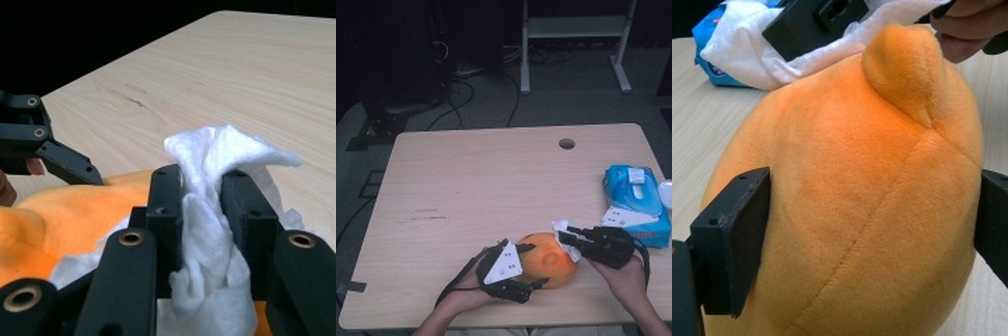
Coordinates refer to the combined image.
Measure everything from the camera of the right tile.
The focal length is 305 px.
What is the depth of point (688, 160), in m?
0.274
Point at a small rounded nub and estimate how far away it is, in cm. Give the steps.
Location: (903, 66)
Edges: (874, 39), (942, 91)
Size in the image = √((942 - 874)² + (91 - 39)²) = 86 px
Actual size ≈ 2.2 cm
Distance from the camera = focal length · actual size / size in the image = 305 · 2.2 / 86 = 7.8 cm
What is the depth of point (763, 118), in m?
0.099
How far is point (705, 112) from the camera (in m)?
0.333
